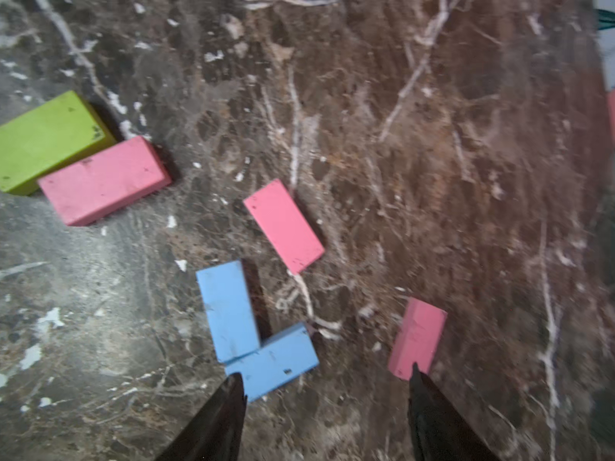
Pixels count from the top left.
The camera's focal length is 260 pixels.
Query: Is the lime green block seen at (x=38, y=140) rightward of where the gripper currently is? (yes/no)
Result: No
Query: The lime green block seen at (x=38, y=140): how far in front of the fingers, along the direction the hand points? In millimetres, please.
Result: 91
